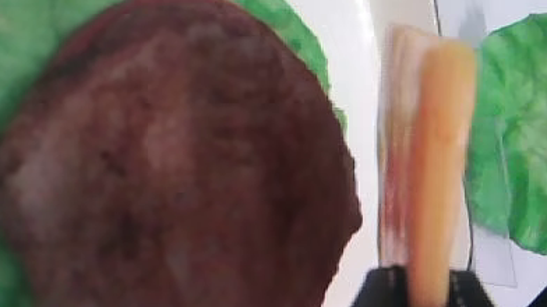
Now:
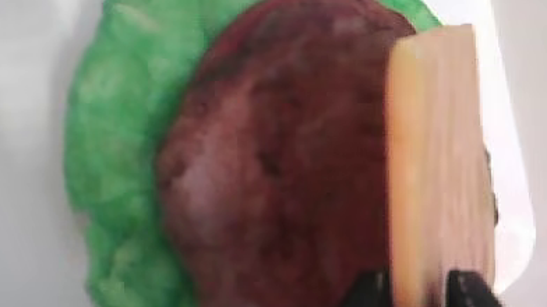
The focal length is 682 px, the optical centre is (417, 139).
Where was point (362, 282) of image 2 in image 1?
on the gripper
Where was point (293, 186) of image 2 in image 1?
[140, 186]
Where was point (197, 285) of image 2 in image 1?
[31, 283]
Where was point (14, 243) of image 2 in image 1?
out of view
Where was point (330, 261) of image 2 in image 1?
[178, 261]
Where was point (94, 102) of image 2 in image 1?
out of view
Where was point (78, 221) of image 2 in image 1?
out of view
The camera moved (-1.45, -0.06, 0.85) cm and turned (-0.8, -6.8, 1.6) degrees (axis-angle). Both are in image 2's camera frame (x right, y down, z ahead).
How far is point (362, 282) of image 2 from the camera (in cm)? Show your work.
Same point in image 1: it moves with the camera, so can't triangulate
Depth ~ 11.0 cm
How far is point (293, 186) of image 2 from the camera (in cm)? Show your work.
Same point in image 1: (140, 186)
Lens distortion: small
Corrected for the turn = (140, 186) rotated by (0.8, 6.8, -1.6) degrees = (232, 181)
Shift in x = 232 - 293 = -61 px
Pixels from centre = 232 - 417 = -185 px
Depth = (focal length * move right - pixels from centre * move ahead) / shift = (682 * (-1.45) - (-185) * 0.85) / (-61) = (-988.9 - (-157.25)) / (-61) = -831.65 / (-61) = 13.6 cm
